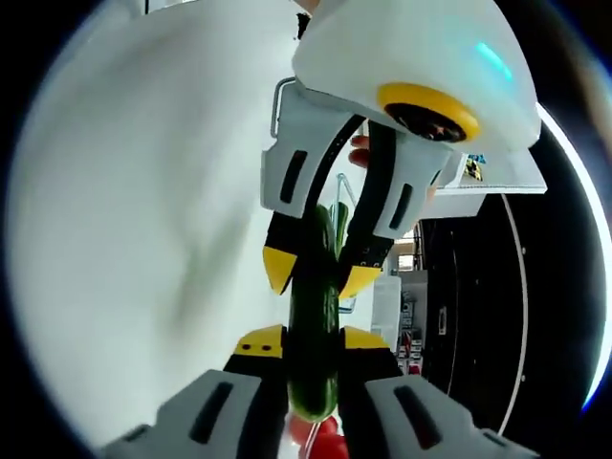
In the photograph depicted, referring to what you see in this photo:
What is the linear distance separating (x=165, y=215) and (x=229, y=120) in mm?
108

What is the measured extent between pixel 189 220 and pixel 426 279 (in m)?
6.21

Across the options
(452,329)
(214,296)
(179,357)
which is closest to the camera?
(179,357)

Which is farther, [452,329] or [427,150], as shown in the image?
[452,329]

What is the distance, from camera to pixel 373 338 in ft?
0.28

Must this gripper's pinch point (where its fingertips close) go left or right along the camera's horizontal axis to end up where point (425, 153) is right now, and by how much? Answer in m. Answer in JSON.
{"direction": "right", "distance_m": 0.041}

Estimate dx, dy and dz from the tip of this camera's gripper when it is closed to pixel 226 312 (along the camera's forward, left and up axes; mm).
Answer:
(18, 88, -14)

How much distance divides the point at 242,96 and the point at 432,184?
0.20 metres

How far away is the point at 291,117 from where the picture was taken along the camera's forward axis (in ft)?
0.26

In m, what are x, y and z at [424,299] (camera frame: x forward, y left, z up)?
(5.166, -3.169, -2.094)

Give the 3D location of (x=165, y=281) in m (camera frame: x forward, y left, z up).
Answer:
(0.099, 0.097, -0.033)

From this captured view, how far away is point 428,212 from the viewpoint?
3.09m

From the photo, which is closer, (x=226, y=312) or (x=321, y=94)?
(x=321, y=94)

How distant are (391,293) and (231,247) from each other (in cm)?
107.5

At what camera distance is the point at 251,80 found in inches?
7.12

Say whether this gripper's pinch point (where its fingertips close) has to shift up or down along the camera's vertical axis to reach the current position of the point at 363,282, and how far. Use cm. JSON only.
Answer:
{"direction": "up", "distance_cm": 2.0}

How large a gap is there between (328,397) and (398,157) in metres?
0.12

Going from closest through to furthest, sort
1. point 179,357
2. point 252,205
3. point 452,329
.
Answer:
point 179,357 < point 252,205 < point 452,329

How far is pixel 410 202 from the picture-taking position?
0.10m

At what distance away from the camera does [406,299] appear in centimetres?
538.7

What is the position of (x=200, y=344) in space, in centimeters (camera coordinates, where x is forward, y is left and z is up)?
(11.5, 8.8, -8.7)

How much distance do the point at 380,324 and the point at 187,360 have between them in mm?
1076

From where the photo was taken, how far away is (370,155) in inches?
3.96

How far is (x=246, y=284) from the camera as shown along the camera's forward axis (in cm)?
17.3

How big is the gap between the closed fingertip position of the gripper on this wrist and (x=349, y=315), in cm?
43.4

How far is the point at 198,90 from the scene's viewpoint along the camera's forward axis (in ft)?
0.38

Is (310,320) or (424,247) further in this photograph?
(424,247)
